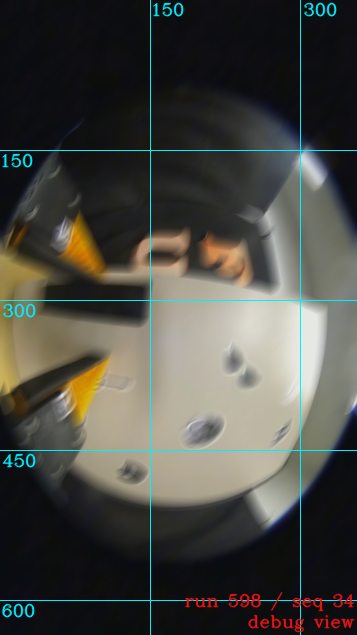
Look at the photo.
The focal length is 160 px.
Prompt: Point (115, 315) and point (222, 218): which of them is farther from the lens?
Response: point (222, 218)

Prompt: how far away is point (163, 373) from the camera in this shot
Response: approx. 5.9 inches

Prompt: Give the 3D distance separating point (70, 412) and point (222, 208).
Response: approx. 41.0 inches

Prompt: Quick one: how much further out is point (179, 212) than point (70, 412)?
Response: approx. 26.7 inches

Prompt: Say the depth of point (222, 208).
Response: approx. 28.6 inches

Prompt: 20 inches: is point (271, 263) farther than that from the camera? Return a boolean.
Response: true

